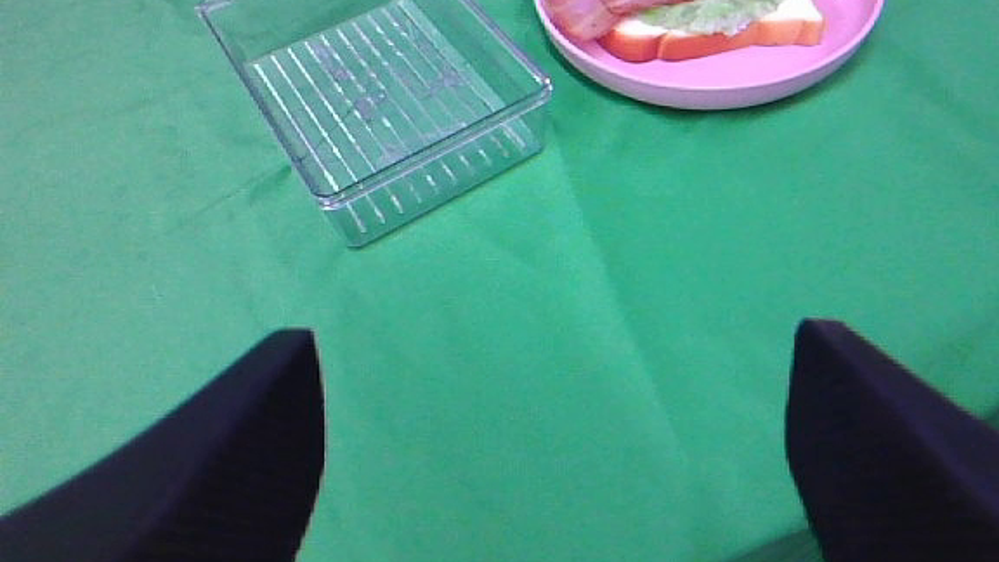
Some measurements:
Query: Tell me the along-axis distance from the gripper's tips to the plate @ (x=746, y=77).
A. 18.6 cm
B. 38.1 cm
Result: B
Query: Which side of the fingers is the plate on, and how far over?
A. 11.9 cm to the right
B. 11.9 cm to the left
Result: A
